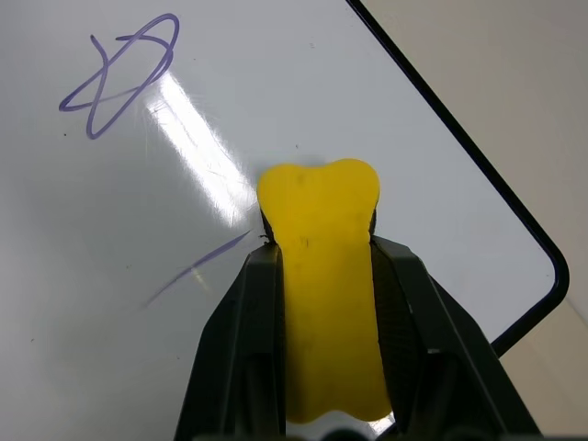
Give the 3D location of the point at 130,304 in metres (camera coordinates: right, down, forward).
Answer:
(-0.049, 0.026, 0.112)

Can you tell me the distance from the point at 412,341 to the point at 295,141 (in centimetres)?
7.9

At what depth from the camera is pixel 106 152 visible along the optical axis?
0.403 ft

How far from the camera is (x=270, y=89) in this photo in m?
0.127

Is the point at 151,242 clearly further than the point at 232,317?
Yes

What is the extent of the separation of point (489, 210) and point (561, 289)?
3.4cm

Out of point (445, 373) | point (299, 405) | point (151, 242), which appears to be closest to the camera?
point (445, 373)

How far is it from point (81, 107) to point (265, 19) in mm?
73

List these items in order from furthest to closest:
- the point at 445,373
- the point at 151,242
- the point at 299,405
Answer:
the point at 151,242, the point at 299,405, the point at 445,373

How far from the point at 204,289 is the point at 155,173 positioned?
0.042m

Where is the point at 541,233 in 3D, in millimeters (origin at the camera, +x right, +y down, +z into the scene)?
(83, 4, 117)

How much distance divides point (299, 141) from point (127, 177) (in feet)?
0.195

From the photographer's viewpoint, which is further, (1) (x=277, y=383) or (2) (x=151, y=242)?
(2) (x=151, y=242)

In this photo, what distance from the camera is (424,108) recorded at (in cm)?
12.5

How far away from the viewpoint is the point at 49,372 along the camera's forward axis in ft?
0.347

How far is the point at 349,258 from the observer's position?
0.310 ft

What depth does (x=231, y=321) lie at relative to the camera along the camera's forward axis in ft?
0.226

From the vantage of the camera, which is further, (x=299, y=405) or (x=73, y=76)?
(x=73, y=76)

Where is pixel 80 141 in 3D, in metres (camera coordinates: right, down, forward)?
(-0.072, -0.027, 0.124)

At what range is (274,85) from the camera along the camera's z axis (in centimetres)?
12.8

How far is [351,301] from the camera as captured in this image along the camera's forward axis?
91 mm

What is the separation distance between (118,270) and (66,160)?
43 mm

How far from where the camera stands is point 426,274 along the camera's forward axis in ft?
0.250
